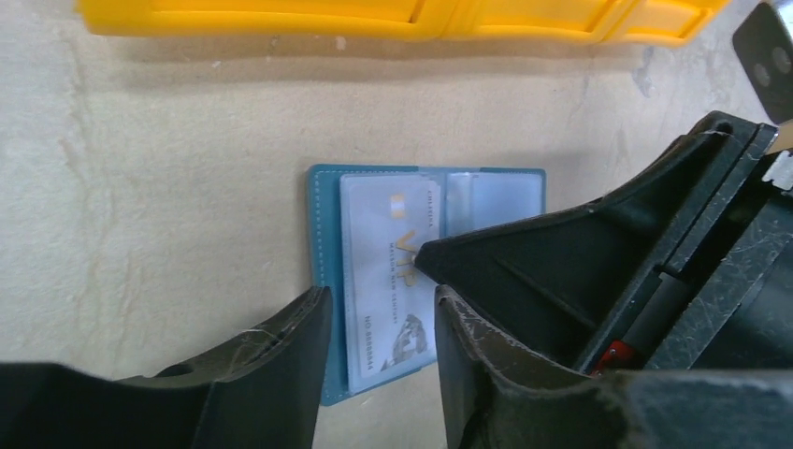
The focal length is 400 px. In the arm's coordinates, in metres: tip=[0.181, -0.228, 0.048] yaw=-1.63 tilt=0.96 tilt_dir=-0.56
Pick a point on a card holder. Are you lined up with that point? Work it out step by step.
Card holder: at (362, 214)
Where the gripper would land if it went straight down: (343, 284)
Error right in the image ≈ 0.008 m
Error up in the image ≈ 0.031 m
Image right, in the arm's axes = (cos(yaw), sin(yaw)) = (cos(-1.63), sin(-1.63)) = (-0.059, -0.998)
Image up, in the arm's axes = (-sin(yaw), cos(yaw)) = (0.998, -0.059)
Move = error right × image right + error up × image up = 0.008 × (-0.059, -0.998) + 0.031 × (0.998, -0.059) = (0.030, -0.010) m
Goal = tip + move = (0.181, -0.228) + (0.030, -0.010) = (0.211, -0.238) m
Distance to move = √(0.030² + (-0.010)²) = 0.032 m
Lined up (within 0.02 m)? 0.032 ≥ 0.02, so no
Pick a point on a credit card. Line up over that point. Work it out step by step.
Credit card: at (389, 203)
Where the gripper would land if it went straight down: (343, 284)
Error right in the image ≈ 0.022 m
Error up in the image ≈ 0.035 m
Image right, in the arm's axes = (cos(yaw), sin(yaw)) = (cos(-1.63), sin(-1.63)) = (-0.059, -0.998)
Image up, in the arm's axes = (-sin(yaw), cos(yaw)) = (0.998, -0.059)
Move = error right × image right + error up × image up = 0.022 × (-0.059, -0.998) + 0.035 × (0.998, -0.059) = (0.034, -0.024) m
Goal = tip + move = (0.181, -0.228) + (0.034, -0.024) = (0.215, -0.252) m
Distance to move = √(0.034² + (-0.024)²) = 0.042 m
Lined up before the move (within 0.02 m)? 0.042 ≥ 0.02, so no
